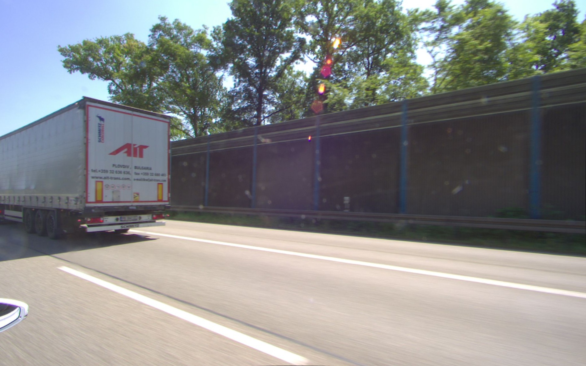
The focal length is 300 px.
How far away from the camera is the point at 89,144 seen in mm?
8029

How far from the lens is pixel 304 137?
14611 mm

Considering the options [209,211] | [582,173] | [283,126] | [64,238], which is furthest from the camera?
[209,211]

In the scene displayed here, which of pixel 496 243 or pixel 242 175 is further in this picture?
pixel 242 175

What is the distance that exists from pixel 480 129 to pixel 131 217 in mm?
12563

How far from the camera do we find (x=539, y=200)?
9294 mm

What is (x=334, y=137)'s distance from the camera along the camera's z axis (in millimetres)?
13580

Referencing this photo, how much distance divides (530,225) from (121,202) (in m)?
11.5

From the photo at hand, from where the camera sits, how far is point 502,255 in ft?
24.1

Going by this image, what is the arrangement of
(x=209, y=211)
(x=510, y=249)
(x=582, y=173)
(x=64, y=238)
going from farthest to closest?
(x=209, y=211) > (x=64, y=238) > (x=582, y=173) > (x=510, y=249)

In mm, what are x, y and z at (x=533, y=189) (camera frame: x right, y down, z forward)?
(7501, 28, 9366)

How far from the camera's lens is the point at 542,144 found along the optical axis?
933 cm

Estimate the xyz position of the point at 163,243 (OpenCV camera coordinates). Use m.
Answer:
(-3.90, 1.59, 9.00)

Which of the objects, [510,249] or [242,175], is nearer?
[510,249]

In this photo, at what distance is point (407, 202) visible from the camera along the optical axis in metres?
11.7

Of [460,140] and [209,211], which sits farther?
[209,211]

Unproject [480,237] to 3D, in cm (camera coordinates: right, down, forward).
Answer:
(587, 148, 938)

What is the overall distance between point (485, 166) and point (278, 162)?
9046 mm

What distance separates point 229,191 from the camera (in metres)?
17.5

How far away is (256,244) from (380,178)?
6056mm

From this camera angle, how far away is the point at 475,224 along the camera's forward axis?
9.04 m

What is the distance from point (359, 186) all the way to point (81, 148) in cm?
983

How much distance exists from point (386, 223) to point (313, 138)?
5.27 m
